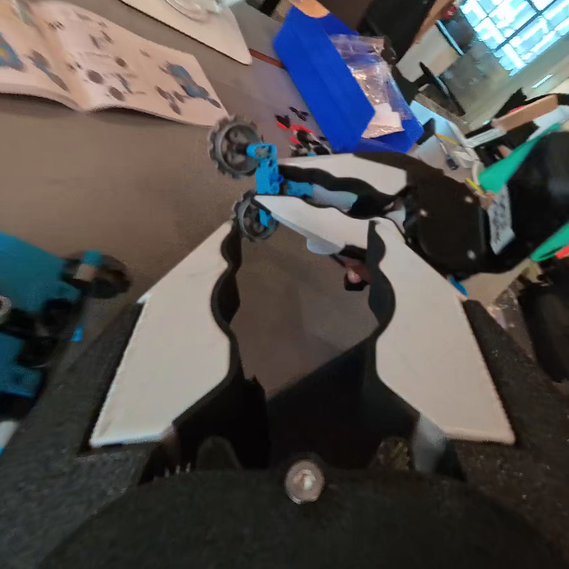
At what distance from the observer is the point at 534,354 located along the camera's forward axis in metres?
1.166

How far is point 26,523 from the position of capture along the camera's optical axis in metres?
0.057

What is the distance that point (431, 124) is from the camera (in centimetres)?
96.6

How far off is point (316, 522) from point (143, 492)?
0.025m

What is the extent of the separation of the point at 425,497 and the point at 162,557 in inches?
1.40

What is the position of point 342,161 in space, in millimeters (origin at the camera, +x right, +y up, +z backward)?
(40, 85, -227)

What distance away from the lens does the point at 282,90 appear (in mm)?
582

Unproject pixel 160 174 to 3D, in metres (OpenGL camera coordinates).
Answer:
(-0.116, 0.107, -0.334)

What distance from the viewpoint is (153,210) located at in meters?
0.312

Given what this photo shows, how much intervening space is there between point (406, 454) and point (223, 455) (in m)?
0.031

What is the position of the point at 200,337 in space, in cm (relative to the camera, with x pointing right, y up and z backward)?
(-1.9, -1.2, -8.4)

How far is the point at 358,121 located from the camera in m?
0.544

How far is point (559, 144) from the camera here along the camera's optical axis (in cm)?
16.0

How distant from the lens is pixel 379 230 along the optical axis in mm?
120

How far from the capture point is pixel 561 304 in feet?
4.250
